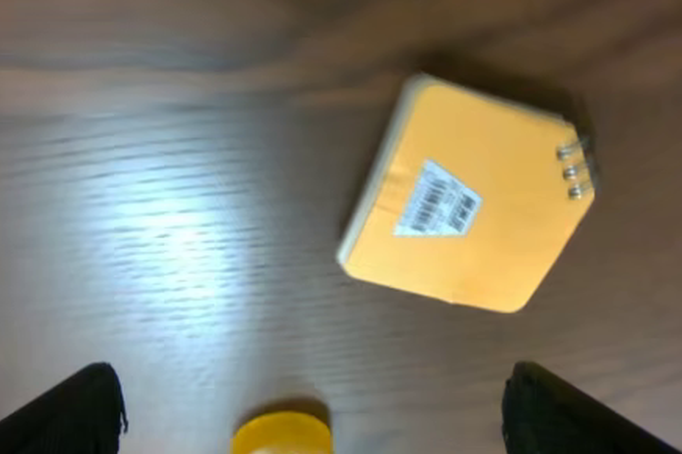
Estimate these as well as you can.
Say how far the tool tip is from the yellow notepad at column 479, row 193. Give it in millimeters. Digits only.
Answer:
117
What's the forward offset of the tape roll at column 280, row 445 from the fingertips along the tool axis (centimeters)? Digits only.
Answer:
11
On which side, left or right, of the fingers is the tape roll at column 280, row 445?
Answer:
left
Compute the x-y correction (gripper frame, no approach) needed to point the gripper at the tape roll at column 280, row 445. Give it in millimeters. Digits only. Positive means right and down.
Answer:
(-15, 134)
